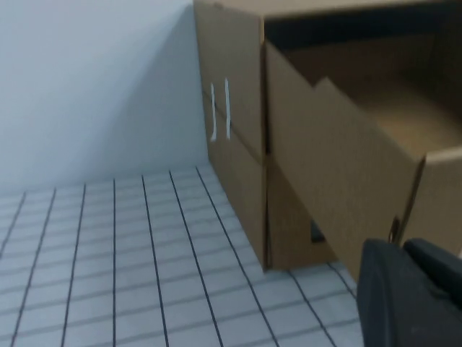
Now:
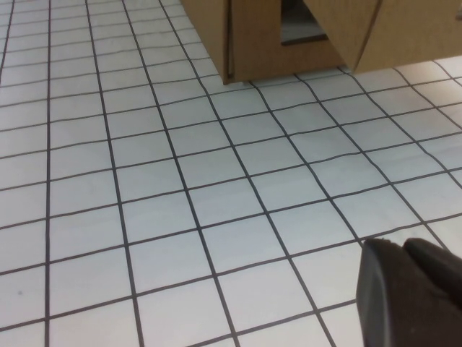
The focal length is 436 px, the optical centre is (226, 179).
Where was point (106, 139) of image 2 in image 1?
[163, 333]
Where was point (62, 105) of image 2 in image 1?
[125, 296]
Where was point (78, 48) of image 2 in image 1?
[138, 238]
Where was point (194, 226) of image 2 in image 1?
out of view
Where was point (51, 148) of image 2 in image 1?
[116, 340]
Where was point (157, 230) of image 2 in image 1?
out of view
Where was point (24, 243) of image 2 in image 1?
out of view
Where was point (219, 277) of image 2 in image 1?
out of view
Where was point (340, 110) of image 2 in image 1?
hidden
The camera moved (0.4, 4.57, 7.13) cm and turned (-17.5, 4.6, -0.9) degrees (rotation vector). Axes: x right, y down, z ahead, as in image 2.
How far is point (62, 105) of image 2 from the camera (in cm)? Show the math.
Same point in image 1: (125, 296)
Lens distortion: small
With the camera's turn undone = (125, 296) rotated by (17.5, -4.6, 0.9) degrees = (90, 159)
Disparity in y = 159 - 105 = 54 px
Pixels from centre = 159 - 179 = -20 px
Depth = (focal length * move down - pixels from centre * move ahead) / disparity = (436 * 4.57 - (-20) * 7.13) / 54 = (1992.52 - (-142.6)) / 54 = 2135.12 / 54 = 39.5 cm
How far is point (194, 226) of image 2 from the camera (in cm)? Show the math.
Same point in image 1: out of view, so can't triangulate
Estimated depth ~ 29.2 cm
